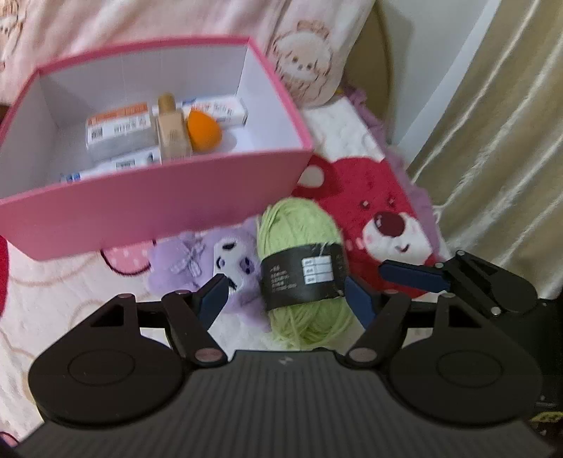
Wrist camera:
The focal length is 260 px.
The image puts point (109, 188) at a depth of 15 cm.
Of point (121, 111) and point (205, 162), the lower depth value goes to point (205, 162).
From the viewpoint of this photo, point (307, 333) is 18 cm away.
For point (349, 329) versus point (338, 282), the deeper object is point (349, 329).
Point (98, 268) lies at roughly 20 cm from the camera.
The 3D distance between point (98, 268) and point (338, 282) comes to 22 cm.
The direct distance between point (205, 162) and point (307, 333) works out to 14 cm.
